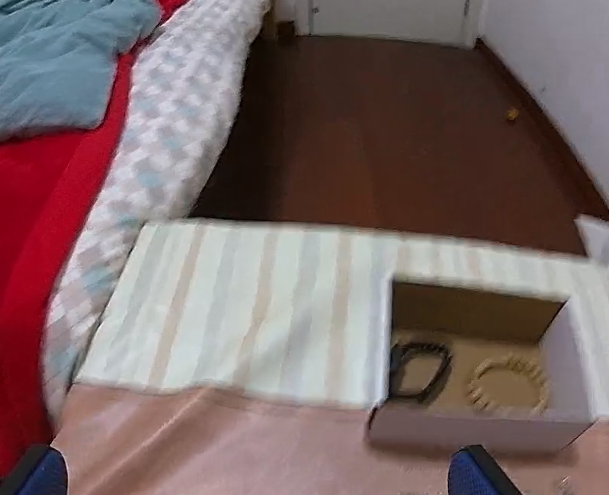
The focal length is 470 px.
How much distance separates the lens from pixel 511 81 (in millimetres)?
1901

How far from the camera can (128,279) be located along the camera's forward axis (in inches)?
18.40

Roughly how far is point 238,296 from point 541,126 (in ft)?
5.431

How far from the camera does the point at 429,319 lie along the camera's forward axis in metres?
0.417

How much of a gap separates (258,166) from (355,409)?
110.7cm

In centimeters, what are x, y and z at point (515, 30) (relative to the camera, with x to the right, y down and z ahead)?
(96.6, -100.1, 181.0)

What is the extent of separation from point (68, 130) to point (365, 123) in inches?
46.41

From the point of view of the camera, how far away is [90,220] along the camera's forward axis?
1.586 ft

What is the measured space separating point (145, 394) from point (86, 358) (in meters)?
0.077

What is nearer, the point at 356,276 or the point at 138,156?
the point at 356,276

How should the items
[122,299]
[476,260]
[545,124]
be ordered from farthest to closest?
[545,124], [476,260], [122,299]

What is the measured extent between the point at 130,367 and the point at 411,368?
256 mm

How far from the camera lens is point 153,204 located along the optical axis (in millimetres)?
554

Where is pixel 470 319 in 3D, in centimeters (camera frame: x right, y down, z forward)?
(15.5, 6.3, 41.0)

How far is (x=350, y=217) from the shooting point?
1243 millimetres

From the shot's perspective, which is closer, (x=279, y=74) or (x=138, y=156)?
(x=138, y=156)

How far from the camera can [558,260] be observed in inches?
20.20

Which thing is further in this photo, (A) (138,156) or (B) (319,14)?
(B) (319,14)

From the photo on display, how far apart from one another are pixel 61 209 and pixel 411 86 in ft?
5.528

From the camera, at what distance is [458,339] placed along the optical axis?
0.426 metres

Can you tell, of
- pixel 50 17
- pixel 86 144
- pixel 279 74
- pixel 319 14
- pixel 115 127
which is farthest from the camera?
pixel 319 14

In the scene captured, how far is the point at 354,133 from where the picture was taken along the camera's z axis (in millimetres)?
1551

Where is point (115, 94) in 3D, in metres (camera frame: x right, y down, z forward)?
(-0.291, -0.252, 0.674)
